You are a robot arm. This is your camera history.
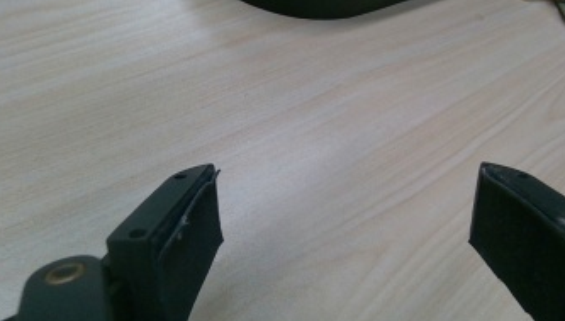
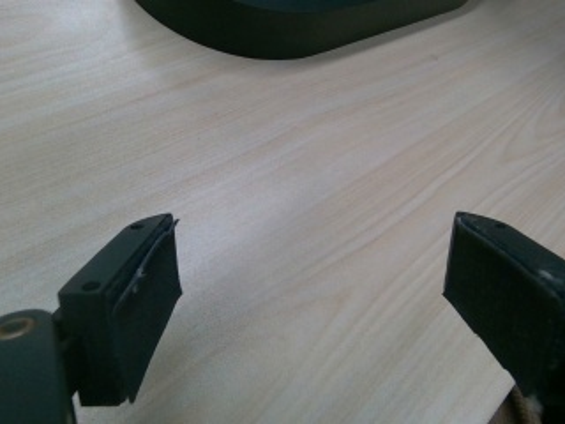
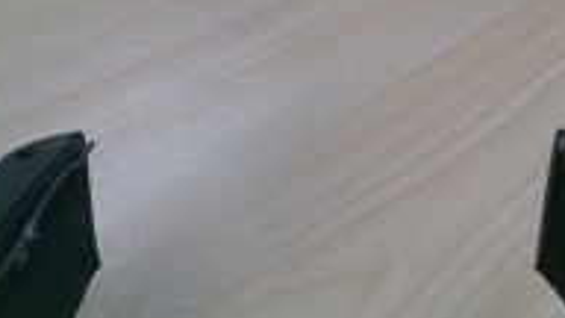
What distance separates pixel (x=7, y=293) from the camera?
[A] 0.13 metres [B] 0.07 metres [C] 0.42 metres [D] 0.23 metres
B

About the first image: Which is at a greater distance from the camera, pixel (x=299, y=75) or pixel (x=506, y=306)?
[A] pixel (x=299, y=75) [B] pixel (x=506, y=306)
A

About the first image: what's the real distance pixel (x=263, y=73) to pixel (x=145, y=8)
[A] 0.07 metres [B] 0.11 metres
A

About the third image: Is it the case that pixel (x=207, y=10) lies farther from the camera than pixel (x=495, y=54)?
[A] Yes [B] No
B

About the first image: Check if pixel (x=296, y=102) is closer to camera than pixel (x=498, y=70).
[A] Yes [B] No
A

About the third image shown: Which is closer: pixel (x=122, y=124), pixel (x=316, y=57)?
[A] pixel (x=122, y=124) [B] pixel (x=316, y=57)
A

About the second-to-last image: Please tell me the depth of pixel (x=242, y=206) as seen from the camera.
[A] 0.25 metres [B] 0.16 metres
B

